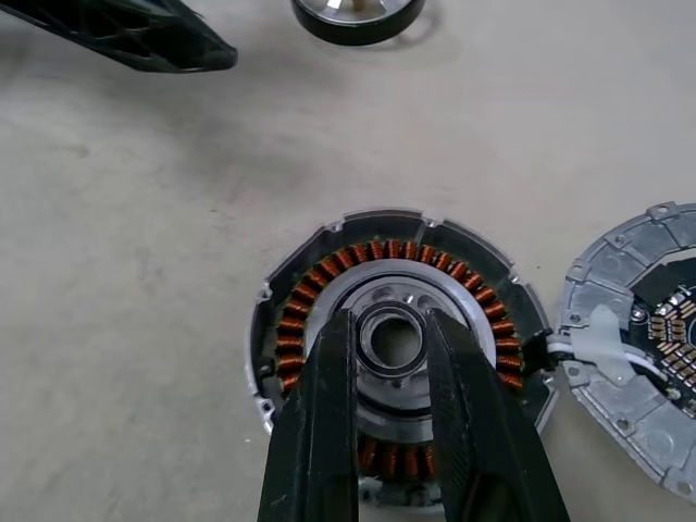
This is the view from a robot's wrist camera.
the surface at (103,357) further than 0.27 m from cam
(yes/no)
no
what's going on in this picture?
a black two-fingered gripper is reaching over an opened-up electric motor on a plain grey surface, with other parts lying around it.
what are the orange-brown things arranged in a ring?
copper wire coils
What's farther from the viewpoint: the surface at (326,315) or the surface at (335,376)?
the surface at (326,315)
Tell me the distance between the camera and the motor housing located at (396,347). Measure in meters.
0.117 m
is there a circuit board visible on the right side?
yes, part of a circuit board shows inside the grey metal piece on the right.
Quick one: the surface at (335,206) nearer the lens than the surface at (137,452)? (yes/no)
no
